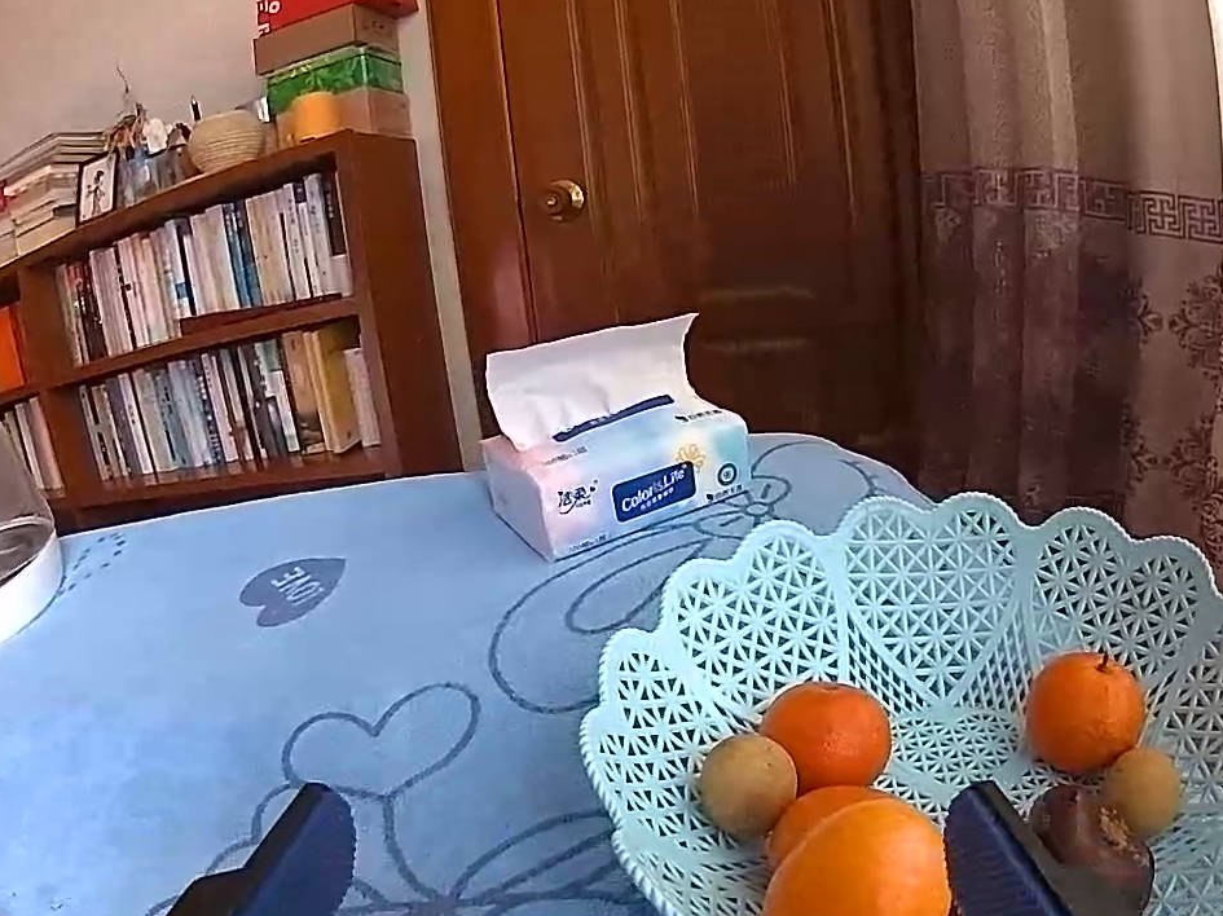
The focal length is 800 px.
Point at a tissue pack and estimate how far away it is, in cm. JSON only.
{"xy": [597, 461], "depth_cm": 40.2}
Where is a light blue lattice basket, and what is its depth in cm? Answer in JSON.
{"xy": [935, 607], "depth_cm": 28.2}
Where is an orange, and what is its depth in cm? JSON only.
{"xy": [856, 911], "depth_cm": 14.1}
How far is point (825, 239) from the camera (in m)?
1.21
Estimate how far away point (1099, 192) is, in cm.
70.9
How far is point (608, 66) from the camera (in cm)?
112.8
